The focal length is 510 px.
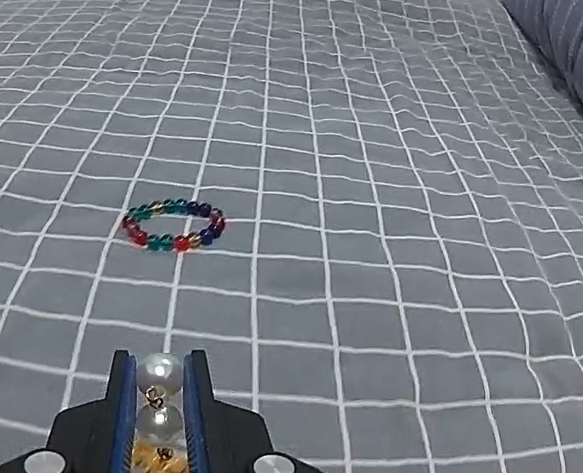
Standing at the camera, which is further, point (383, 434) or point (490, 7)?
point (490, 7)

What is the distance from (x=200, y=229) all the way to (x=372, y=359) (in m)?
0.15

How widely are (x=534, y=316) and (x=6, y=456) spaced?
0.35 metres

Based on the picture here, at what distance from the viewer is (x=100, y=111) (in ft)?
1.51

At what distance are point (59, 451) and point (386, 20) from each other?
87.0cm

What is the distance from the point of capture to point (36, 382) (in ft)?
0.78

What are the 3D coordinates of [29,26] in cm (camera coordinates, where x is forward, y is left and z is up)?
(61.3, 35.7, 30.6)

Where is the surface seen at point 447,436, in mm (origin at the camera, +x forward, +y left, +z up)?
(267, -94, -111)

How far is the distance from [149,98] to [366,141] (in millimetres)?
224

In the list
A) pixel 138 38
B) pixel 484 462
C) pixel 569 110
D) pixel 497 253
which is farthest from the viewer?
pixel 569 110

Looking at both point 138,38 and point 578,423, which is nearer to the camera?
point 578,423

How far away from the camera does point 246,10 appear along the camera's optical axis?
742 mm

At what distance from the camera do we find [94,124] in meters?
0.44

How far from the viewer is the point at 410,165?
0.49 m

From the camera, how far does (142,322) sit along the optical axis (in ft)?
0.92

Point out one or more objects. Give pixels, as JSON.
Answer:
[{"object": "multicoloured bead bracelet", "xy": [174, 228]}]

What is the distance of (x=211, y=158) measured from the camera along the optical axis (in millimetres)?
429

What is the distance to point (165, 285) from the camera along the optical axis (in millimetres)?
307
